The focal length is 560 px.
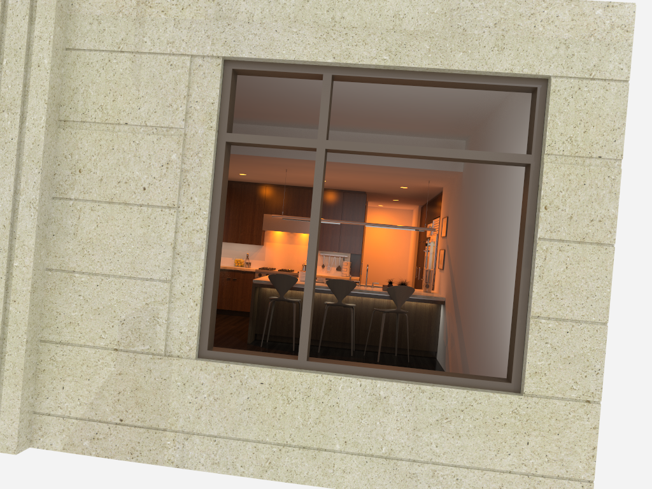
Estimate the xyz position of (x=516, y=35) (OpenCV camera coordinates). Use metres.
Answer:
(1.31, -1.44, 3.88)

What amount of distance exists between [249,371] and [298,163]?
14.4 ft

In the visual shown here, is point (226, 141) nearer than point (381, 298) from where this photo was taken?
Yes

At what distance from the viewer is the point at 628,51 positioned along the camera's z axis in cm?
382

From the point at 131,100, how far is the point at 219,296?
22.7ft

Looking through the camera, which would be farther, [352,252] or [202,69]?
[352,252]

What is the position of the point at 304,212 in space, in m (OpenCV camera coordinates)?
(-0.41, -0.62, 10.97)

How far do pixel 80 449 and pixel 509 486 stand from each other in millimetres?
3083

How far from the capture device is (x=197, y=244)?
4.10 meters

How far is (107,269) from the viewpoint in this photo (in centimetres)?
415

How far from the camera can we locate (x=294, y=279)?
25.5ft

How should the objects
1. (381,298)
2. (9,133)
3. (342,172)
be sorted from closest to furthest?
(9,133)
(381,298)
(342,172)

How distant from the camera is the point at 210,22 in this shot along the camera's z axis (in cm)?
409

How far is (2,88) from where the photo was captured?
4105mm

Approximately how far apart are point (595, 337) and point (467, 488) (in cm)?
135

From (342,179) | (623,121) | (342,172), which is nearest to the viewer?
(623,121)

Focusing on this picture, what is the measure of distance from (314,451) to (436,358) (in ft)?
14.8

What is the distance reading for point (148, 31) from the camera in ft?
13.6

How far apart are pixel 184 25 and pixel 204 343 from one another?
2.32 metres

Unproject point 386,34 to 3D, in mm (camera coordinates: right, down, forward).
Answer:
(426, -1474, 3955)

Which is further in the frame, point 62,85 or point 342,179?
point 342,179

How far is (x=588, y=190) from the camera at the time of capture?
3.84 meters

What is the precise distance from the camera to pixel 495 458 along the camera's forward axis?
3869mm
